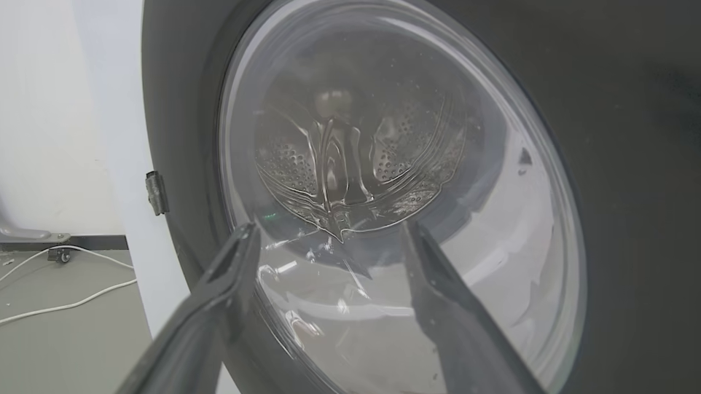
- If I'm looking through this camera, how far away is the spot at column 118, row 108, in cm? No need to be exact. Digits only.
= 37
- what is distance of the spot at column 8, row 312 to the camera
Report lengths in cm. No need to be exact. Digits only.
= 82
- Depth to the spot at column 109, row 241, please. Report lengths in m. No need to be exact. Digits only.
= 1.08
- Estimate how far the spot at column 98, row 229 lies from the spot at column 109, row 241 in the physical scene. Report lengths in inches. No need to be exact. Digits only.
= 2
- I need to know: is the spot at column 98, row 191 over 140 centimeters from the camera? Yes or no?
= no
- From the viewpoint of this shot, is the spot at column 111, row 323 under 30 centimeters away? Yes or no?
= no
